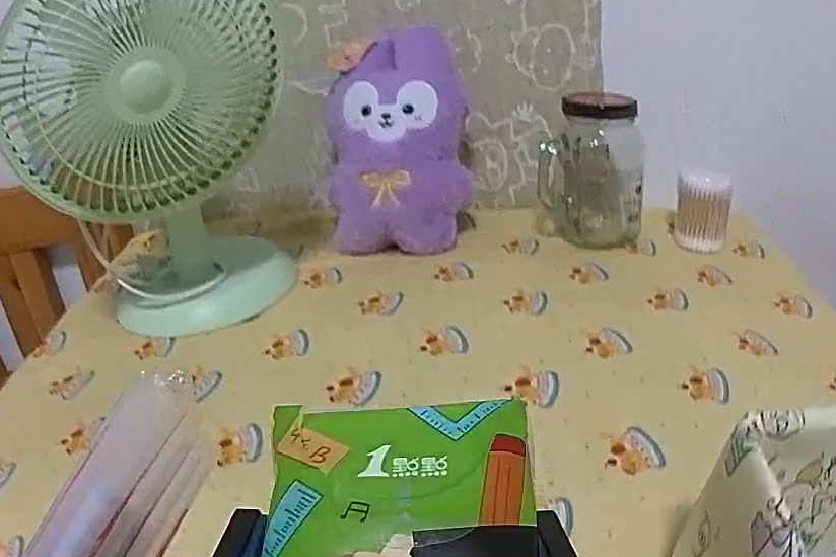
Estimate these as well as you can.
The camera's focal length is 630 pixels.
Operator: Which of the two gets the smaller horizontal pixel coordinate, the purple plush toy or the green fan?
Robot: The green fan
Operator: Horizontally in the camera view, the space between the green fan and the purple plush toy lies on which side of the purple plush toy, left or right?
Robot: Left
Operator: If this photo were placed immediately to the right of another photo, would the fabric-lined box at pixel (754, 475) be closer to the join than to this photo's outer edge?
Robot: No
